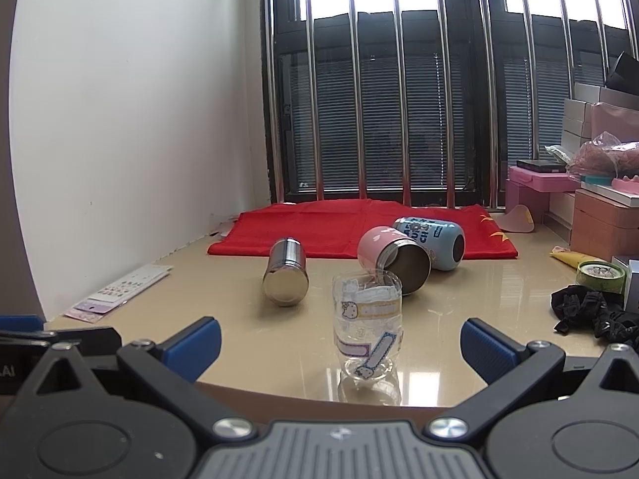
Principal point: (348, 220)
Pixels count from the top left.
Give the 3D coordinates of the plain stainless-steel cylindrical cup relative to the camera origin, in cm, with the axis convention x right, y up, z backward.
(-8.0, -6.1, -50.6)

